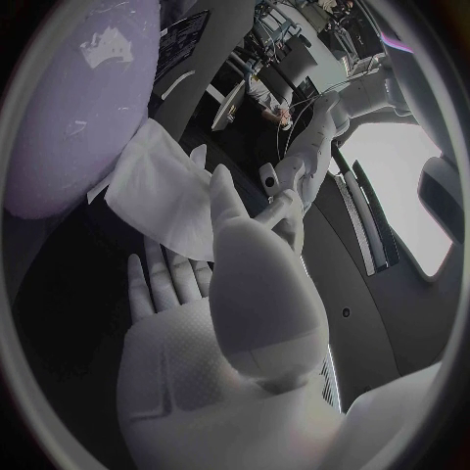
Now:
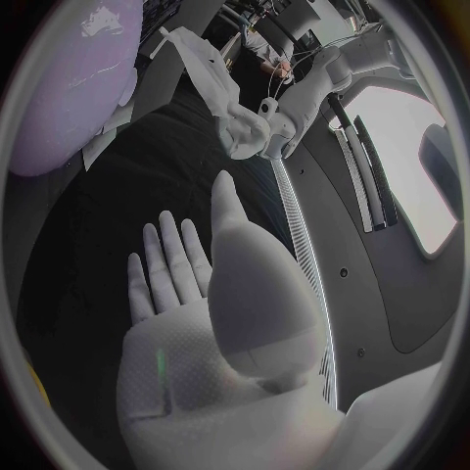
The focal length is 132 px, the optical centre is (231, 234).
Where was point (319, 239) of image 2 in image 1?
[321, 284]
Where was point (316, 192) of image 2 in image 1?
[317, 236]
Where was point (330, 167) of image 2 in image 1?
[330, 211]
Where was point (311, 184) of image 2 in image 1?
[312, 229]
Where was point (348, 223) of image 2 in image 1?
[349, 265]
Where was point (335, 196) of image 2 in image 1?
[335, 239]
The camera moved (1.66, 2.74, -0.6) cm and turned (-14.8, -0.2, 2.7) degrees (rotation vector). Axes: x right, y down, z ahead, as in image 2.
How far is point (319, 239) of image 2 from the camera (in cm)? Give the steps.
Same point in image 1: (321, 284)
Lens distortion: too large to triangulate
Estimated depth: about 140.1 cm
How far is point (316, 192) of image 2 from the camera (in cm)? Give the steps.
Same point in image 1: (317, 236)
Lens distortion: too large to triangulate
Estimated depth: about 161.1 cm
